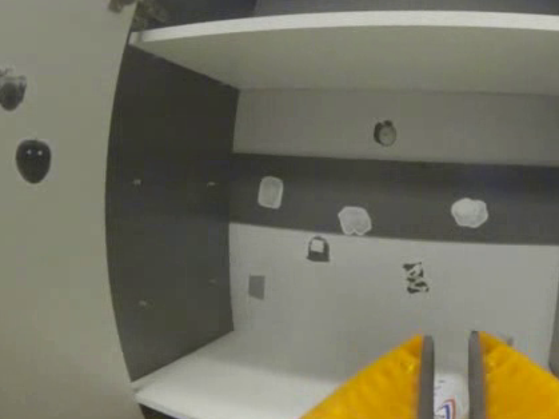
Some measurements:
**Question:** Give the depth of the surface at (464,303) relative to the camera.
(A) 65.6 in
(B) 37.0 in
(C) 20.9 in
(D) 116.3 in
**Answer:** (C)

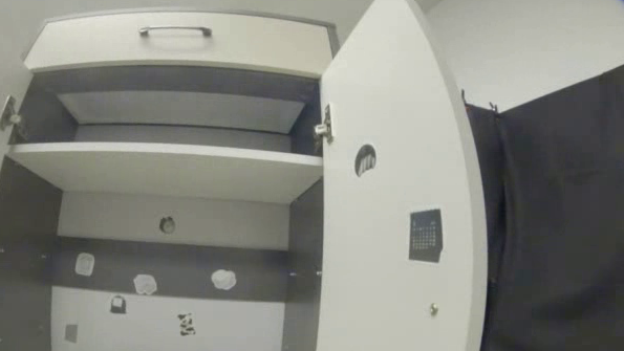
**Question:** Give the depth of the surface at (224,63) relative to the camera.
(A) 41.3 in
(B) 9.0 in
(C) 19.3 in
**Answer:** (C)

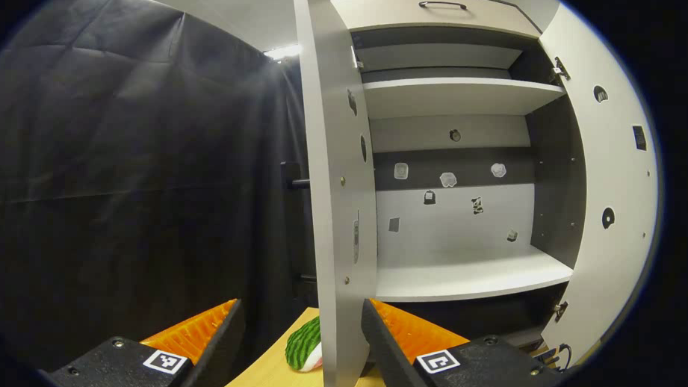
**Question:** Give the depth of the surface at (252,345) relative to the camera.
(A) 15.8 in
(B) 25.3 in
**Answer:** (B)

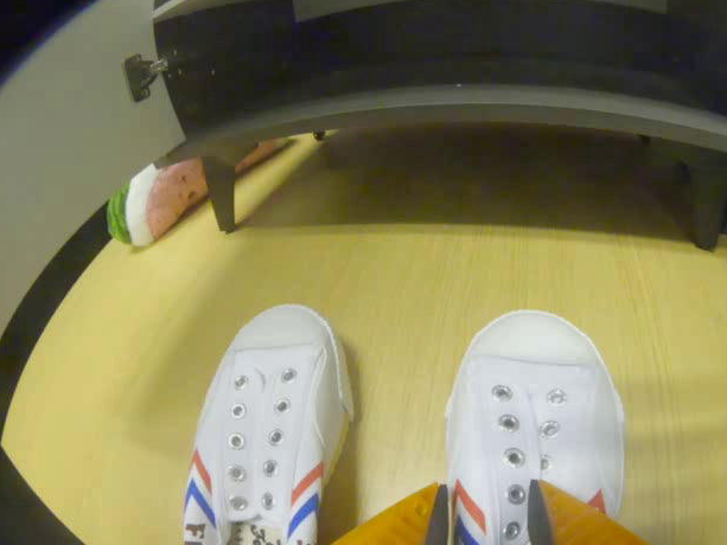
**Question:** Give the depth of the surface at (304,527) relative to the camera.
(A) 5.1 in
(B) 3.1 in
**Answer:** (A)

